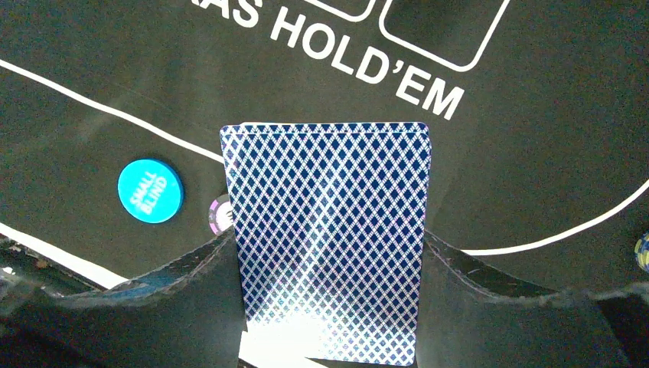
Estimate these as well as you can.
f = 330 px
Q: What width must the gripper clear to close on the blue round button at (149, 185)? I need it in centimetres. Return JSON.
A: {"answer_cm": 5.2}
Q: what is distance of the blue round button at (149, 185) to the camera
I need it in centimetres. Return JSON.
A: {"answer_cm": 25.0}
